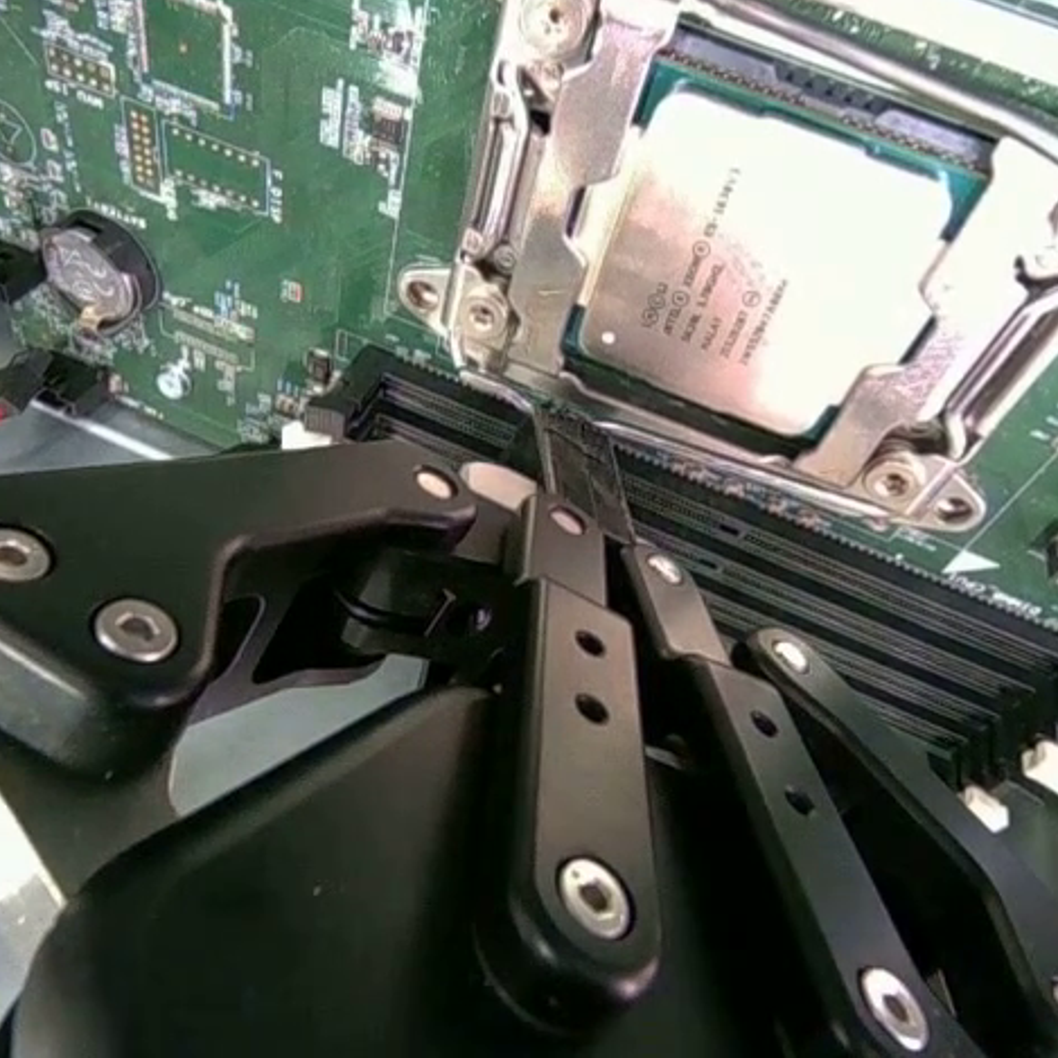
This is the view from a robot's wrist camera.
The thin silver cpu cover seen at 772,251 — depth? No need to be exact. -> 118 mm
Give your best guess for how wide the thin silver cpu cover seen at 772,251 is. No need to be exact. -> 43 mm
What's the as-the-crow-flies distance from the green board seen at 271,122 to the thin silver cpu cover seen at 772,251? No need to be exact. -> 81 mm
